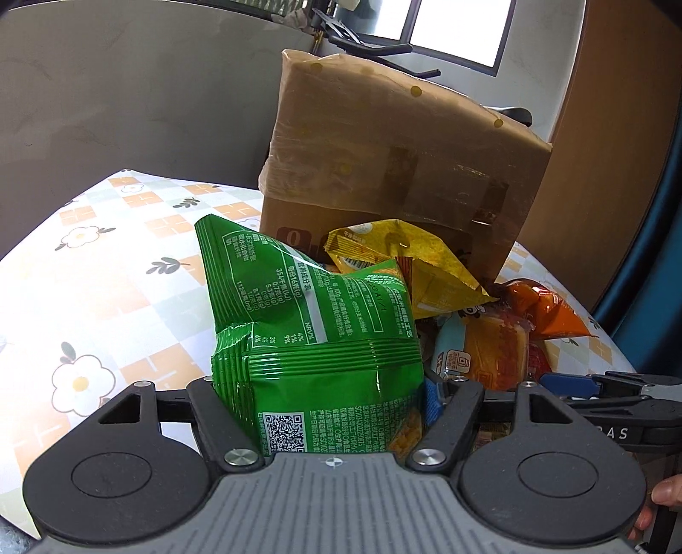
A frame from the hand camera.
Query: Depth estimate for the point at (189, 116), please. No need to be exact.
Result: 100 centimeters
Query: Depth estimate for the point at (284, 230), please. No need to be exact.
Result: 32 centimeters
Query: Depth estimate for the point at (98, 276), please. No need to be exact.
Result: 26 centimeters
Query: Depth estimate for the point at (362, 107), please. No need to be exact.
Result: 23 centimeters
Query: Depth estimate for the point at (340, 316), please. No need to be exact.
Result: 11 centimeters
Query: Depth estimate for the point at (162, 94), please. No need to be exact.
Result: 85 centimeters
